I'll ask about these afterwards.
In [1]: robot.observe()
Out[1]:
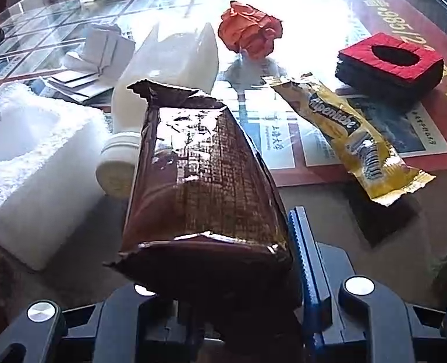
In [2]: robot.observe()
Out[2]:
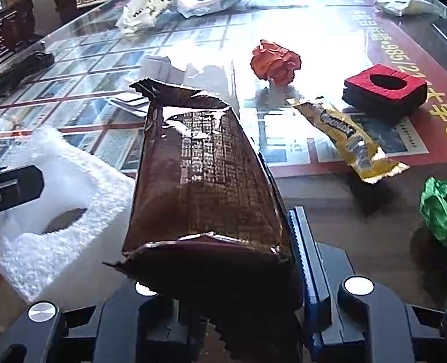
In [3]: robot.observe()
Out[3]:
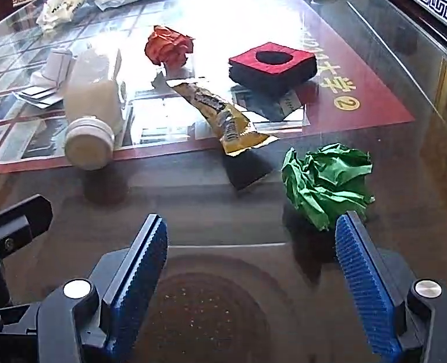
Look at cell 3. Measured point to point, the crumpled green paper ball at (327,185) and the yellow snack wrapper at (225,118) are 9.8 centimeters apart.
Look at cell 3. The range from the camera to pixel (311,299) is 18.2 centimeters.
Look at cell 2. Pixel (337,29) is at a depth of 52.3 centimeters.
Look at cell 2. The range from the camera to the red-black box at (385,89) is 30.2 centimeters.
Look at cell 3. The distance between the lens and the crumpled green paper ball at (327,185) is 20.9 centimeters.
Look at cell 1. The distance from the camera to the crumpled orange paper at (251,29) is 27.7 centimeters.
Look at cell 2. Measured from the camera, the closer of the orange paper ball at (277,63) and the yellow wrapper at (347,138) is the yellow wrapper.
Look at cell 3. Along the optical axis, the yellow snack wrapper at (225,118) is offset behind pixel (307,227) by 5.0 centimeters.
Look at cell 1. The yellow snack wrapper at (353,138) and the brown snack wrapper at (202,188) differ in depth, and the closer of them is the brown snack wrapper.
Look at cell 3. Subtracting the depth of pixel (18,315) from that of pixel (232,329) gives 9.9 centimeters.
